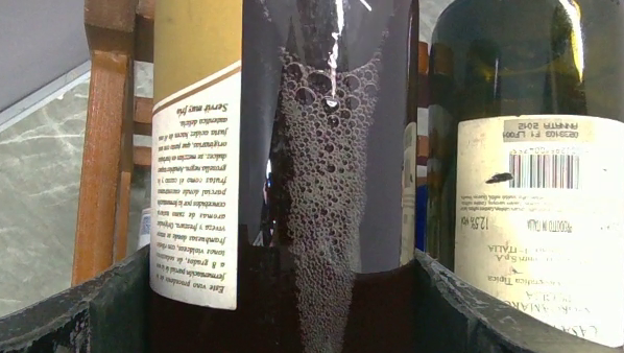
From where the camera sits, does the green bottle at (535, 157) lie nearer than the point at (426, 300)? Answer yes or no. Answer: No
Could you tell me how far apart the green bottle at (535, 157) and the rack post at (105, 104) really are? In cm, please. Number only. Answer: 14.9
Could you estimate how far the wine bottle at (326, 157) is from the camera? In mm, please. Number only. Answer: 101
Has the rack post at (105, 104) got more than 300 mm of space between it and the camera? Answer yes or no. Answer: No
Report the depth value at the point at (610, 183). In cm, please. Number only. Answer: 15.3
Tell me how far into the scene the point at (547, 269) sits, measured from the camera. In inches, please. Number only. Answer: 5.8
